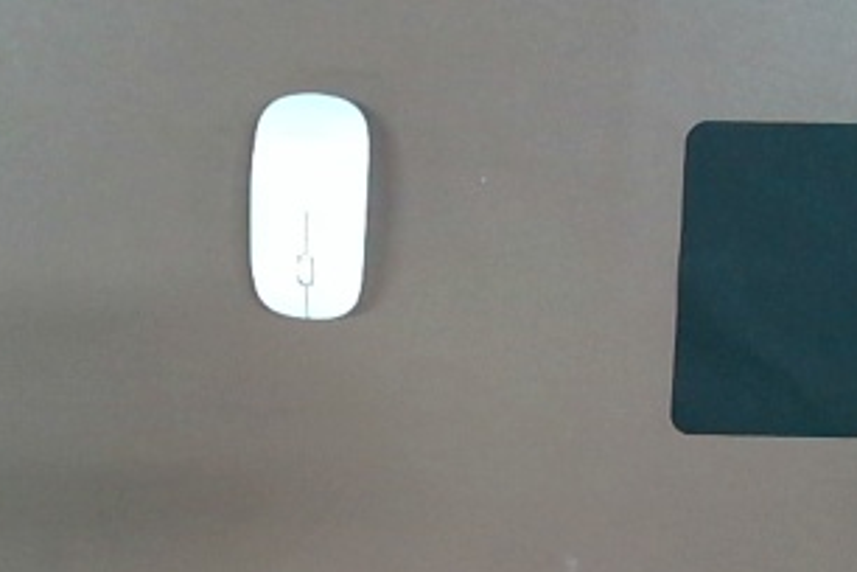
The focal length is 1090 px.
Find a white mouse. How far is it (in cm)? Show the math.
Location: (309, 166)
Edge pixels: (309, 93), (309, 318)
Apparent size = 318 − 93 = 225 px
Real size ≈ 11.2 cm
Distance = focal length × real size ÷ apparent size = 1090 × 11.2 ÷ 225 = 54.3 cm
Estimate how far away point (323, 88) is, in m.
0.542
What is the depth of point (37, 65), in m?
0.542
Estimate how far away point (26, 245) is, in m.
0.563
